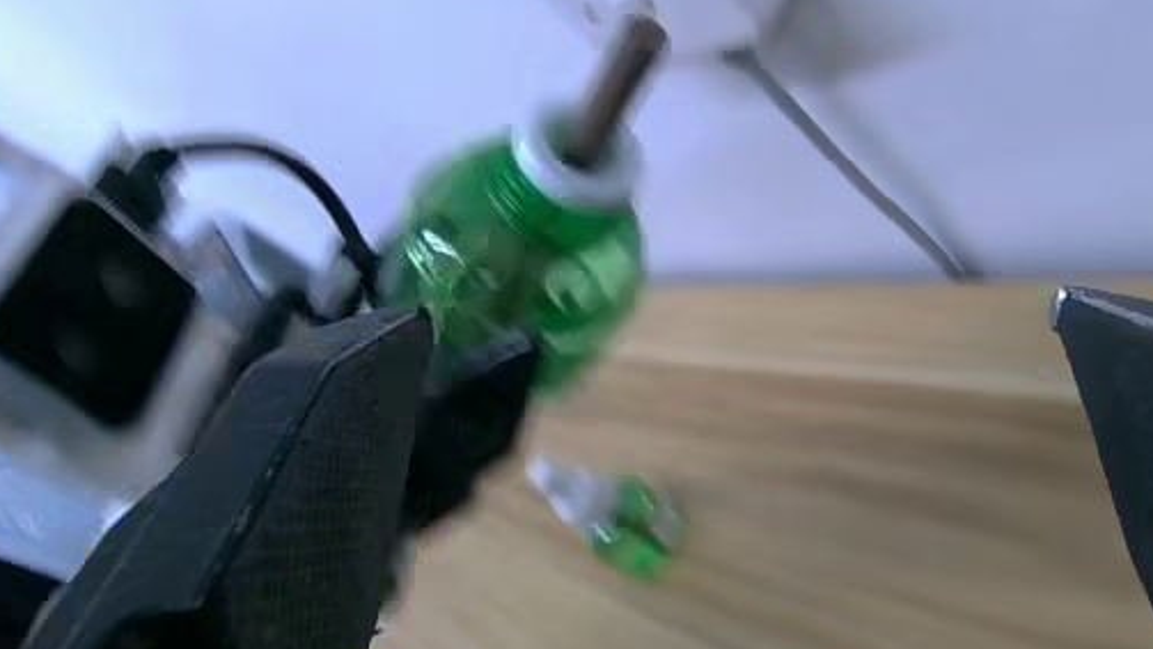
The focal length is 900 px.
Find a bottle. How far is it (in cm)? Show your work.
Pixel: (633, 526)
Endpoints: (584, 536), (623, 477)
Apparent size = √((623 − 584)² + (536 − 477)²) = 71 px
True size ≈ 3.6 cm
Distance = focal length × true size ÷ apparent size = 900 × 3.6 ÷ 71 = 45.6 cm
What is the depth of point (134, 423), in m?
0.185
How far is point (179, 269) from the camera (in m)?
0.203
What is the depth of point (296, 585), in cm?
6.7
